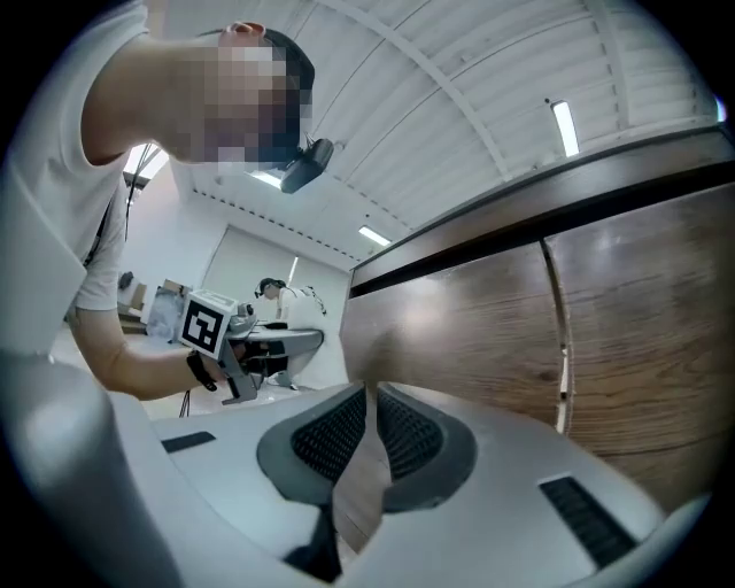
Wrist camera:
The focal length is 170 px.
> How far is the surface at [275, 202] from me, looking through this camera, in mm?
The surface at [275, 202] sits about 2897 mm away.
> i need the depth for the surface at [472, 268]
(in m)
Somewhere near 0.188 m.
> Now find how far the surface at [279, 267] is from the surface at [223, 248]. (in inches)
52.8 in or so.
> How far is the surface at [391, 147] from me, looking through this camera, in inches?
The depth is 72.2 in.
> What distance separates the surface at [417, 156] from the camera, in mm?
Approximately 1906 mm.
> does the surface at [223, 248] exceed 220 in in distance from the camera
No
